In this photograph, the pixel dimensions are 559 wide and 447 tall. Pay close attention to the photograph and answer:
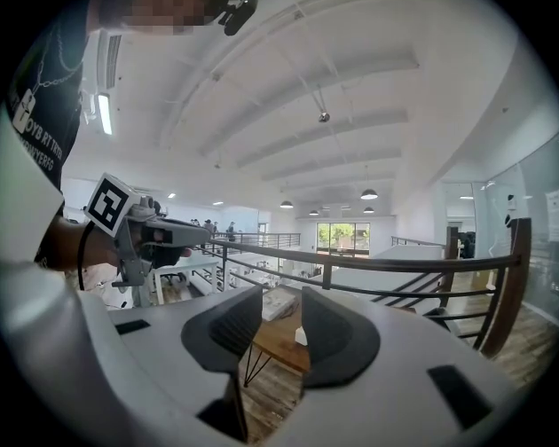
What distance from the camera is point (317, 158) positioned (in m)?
4.482

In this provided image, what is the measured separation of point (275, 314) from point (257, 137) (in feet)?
13.886

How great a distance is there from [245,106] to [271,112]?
66.0 centimetres

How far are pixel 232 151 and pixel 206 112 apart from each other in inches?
74.16

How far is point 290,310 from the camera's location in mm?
721

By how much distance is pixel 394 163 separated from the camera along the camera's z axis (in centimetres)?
362.1

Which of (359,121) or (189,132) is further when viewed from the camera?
(189,132)

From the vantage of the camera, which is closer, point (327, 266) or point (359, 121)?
point (327, 266)

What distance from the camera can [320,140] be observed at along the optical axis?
3.437 m

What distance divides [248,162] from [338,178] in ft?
12.761

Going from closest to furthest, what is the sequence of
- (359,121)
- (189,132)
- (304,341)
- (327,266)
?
(304,341) → (327,266) → (359,121) → (189,132)

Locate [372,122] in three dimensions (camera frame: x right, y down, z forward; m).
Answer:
(2.204, -2.397, 2.330)

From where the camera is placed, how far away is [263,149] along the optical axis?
4.184 meters

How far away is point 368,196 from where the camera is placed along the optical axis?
3.526 metres

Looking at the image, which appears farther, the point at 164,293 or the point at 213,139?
the point at 213,139

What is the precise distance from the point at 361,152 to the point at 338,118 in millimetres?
1755

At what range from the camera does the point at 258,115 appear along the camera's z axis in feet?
7.980

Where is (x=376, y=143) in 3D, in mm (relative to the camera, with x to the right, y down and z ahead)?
(2875, -2375, 3069)

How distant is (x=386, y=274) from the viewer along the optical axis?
1.758 metres

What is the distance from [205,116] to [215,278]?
3.531 meters

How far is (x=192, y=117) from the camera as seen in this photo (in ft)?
7.740

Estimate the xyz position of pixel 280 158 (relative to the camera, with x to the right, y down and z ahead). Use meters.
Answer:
(0.045, -2.391, 4.603)

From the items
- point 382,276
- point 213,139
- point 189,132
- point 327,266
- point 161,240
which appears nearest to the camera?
point 161,240
